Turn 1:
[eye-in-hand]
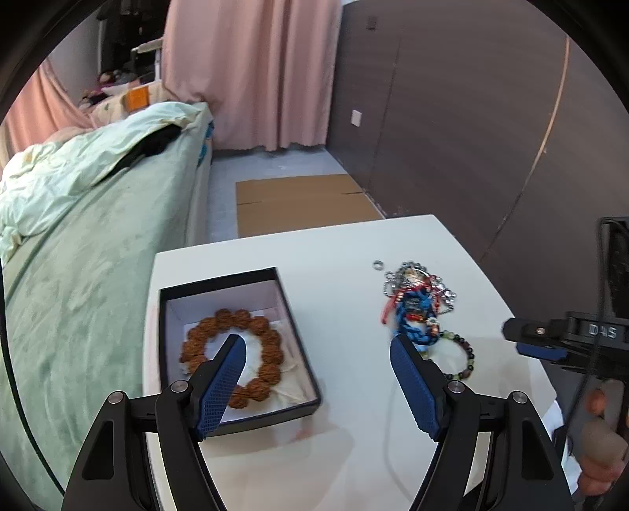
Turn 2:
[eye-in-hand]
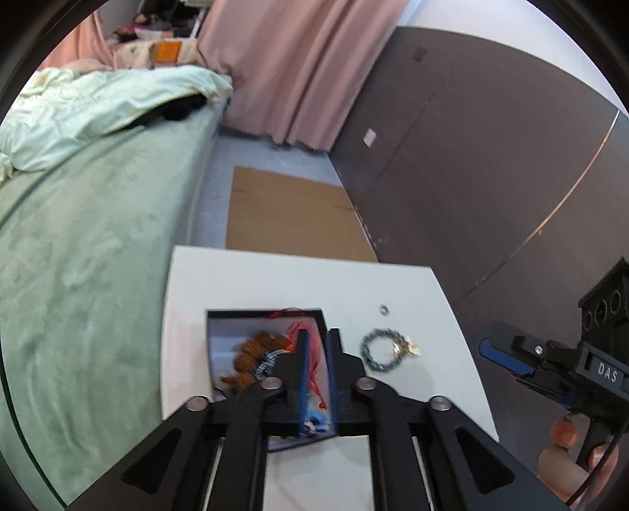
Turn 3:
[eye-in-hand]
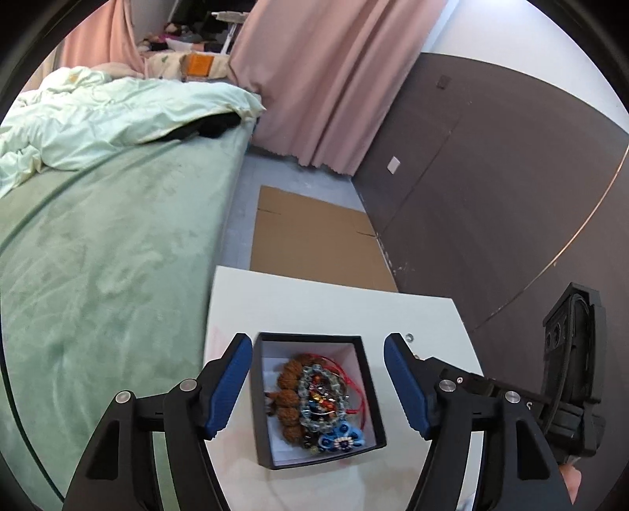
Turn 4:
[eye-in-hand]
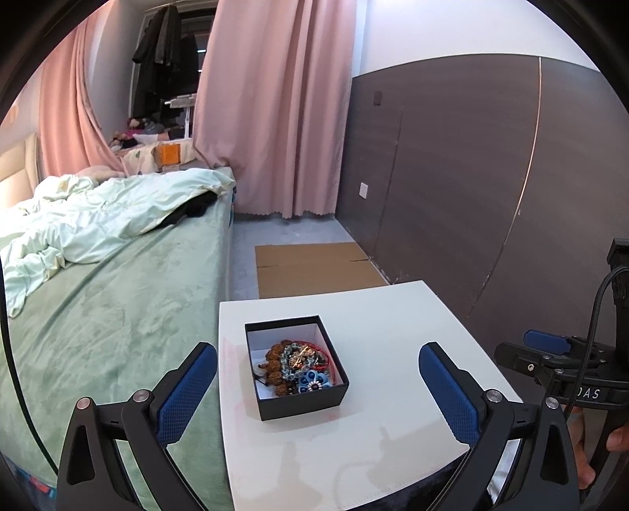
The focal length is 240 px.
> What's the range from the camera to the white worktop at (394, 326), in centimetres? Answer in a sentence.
In this image, the depth of the white worktop at (394, 326) is roughly 41.3 centimetres.
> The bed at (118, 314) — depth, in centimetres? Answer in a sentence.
The bed at (118, 314) has a depth from the camera of 34.2 centimetres.
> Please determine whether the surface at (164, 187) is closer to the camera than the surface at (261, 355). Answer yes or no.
no
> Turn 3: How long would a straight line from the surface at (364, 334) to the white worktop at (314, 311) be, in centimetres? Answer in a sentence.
Between the surface at (364, 334) and the white worktop at (314, 311), the distance is 7.6 centimetres.
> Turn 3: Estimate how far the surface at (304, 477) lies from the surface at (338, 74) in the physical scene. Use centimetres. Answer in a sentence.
Going straight from the surface at (338, 74) to the surface at (304, 477) covers 163.4 centimetres.
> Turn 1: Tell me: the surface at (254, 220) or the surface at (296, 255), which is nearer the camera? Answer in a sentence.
In the comparison between the surface at (254, 220) and the surface at (296, 255), the closer to the camera is the surface at (296, 255).
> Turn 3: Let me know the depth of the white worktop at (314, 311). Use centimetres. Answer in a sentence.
The camera is separated from the white worktop at (314, 311) by 31.3 centimetres.
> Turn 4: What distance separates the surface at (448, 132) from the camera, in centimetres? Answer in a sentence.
The surface at (448, 132) appears at a camera distance of 75.0 centimetres.
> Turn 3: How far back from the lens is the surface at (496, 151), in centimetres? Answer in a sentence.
The image puts the surface at (496, 151) at a depth of 65.0 centimetres.
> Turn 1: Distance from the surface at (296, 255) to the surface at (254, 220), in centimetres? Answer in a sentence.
The direct distance between the surface at (254, 220) and the surface at (296, 255) works out to 82.0 centimetres.
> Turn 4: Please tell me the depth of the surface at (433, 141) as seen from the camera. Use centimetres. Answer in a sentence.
The surface at (433, 141) lies at roughly 84.3 centimetres from the camera.
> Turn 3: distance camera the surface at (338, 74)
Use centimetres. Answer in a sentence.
Seen from the camera, the surface at (338, 74) lies at a depth of 106.6 centimetres.
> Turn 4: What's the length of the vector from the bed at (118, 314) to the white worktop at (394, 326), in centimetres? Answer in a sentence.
The straight-line distance between the bed at (118, 314) and the white worktop at (394, 326) is 52.0 centimetres.
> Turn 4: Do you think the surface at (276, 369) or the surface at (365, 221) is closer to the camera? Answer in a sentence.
Of the surface at (276, 369) and the surface at (365, 221), the camera is closer to the surface at (276, 369).
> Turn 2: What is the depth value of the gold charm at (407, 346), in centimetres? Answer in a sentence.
The gold charm at (407, 346) lies at roughly 30.6 centimetres from the camera.
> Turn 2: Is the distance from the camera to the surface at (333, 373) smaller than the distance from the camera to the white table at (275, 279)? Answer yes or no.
yes
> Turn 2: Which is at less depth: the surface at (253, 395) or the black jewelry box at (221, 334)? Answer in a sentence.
Of the surface at (253, 395) and the black jewelry box at (221, 334), nearest the camera position is the surface at (253, 395).
